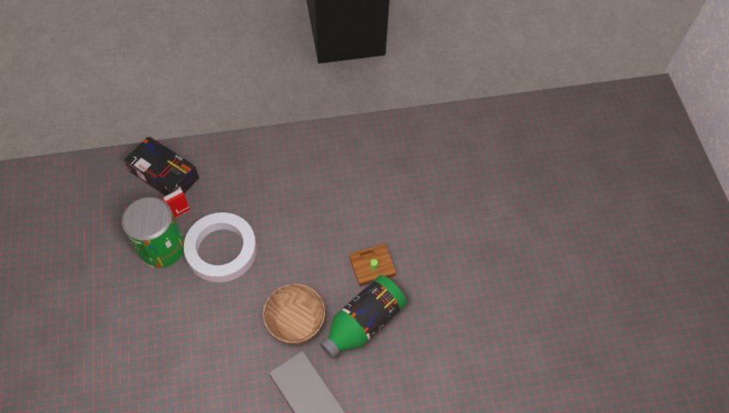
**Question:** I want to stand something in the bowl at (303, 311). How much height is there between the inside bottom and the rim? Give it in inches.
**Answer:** about 1.6 in

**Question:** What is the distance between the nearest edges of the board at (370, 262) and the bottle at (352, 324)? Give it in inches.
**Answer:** about 0.3 in

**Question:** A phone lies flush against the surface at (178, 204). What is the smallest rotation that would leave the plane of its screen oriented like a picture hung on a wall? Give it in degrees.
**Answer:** about 0 degrees

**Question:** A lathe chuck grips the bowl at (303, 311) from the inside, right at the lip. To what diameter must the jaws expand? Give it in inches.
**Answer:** about 3.5 in

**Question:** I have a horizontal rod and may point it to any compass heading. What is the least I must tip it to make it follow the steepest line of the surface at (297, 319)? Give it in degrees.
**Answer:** about 0 degrees

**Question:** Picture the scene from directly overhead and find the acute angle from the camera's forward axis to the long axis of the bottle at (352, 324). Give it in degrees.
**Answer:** about 43 degrees

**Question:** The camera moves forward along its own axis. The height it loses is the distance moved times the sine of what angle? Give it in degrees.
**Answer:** about 61 degrees

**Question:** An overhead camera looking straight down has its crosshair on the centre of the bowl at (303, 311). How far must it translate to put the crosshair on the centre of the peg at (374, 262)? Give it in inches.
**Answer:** about 5.9 in

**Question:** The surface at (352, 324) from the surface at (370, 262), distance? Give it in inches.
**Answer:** about 5.2 in

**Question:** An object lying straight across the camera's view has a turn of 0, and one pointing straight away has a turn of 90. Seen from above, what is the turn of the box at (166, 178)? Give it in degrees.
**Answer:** about 35 degrees

